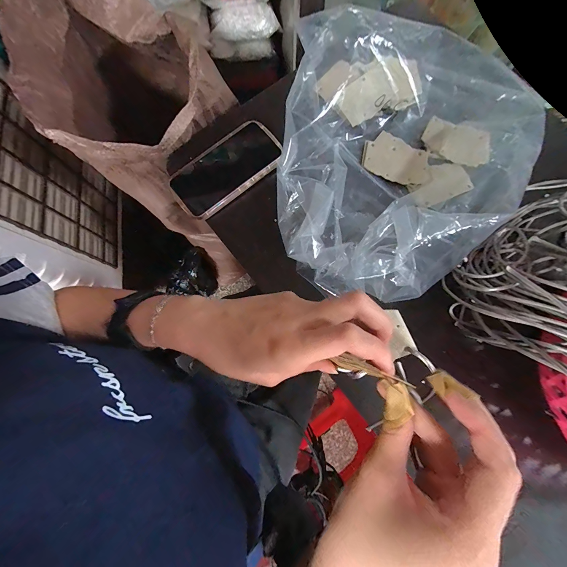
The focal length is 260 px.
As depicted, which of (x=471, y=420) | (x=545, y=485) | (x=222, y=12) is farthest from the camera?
(x=222, y=12)

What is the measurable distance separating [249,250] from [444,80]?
0.37 m

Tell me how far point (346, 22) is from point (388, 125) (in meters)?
0.14

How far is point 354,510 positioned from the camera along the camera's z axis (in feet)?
0.49

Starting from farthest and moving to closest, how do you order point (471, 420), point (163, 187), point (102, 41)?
point (102, 41) > point (163, 187) > point (471, 420)

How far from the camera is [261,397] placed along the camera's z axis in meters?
0.46

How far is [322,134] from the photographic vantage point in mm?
350

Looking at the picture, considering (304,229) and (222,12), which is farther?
(222,12)

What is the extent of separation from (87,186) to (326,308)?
77.2 cm

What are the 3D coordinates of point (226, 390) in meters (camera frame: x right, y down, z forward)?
(-0.094, 0.175, 0.437)

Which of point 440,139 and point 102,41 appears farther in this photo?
point 102,41

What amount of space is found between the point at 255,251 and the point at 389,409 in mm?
253

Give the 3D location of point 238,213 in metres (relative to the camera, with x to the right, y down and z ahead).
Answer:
(-0.063, -0.098, 0.369)

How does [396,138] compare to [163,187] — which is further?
[163,187]

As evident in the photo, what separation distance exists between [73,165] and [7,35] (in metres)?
0.27

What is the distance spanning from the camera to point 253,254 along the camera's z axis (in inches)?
14.12

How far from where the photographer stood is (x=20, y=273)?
0.26 meters

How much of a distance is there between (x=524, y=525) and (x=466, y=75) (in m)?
0.58

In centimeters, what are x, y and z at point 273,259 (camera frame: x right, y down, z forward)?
(-1.3, -3.2, 35.9)

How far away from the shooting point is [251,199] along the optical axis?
0.37 m

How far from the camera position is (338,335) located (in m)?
0.15

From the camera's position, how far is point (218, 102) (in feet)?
1.41

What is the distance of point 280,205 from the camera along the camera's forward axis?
34.0 centimetres
